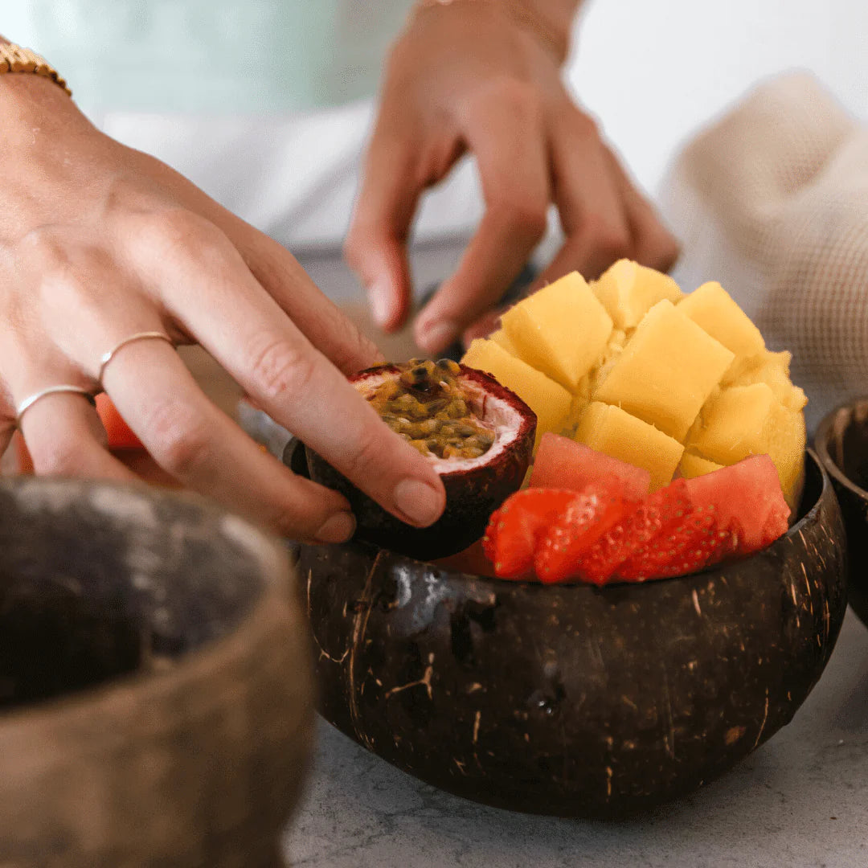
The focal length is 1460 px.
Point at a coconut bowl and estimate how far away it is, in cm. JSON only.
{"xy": [573, 665], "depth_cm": 32.1}
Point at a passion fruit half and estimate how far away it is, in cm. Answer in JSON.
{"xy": [452, 444], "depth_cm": 34.6}
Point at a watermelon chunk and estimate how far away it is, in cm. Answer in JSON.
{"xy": [583, 468], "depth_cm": 34.6}
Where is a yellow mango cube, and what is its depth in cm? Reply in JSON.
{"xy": [665, 370], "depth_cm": 36.4}
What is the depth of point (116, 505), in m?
0.246
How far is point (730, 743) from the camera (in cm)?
33.2
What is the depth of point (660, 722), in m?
0.323
